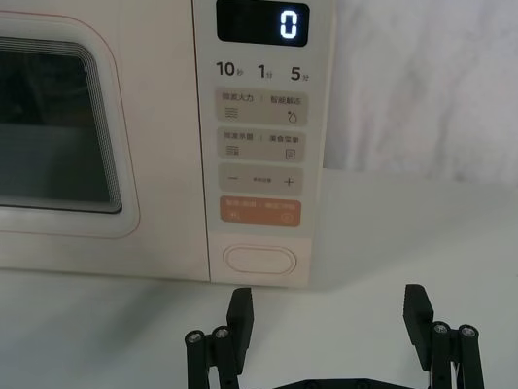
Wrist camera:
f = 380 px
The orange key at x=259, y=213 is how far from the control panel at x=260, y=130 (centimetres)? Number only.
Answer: 7.4
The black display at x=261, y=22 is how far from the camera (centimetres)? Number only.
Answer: 24.3
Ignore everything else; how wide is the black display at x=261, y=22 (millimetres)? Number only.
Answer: 26
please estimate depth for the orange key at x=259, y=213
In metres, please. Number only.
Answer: 0.315
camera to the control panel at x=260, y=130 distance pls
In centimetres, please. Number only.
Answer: 27.9
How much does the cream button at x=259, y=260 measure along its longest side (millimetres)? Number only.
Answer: 64
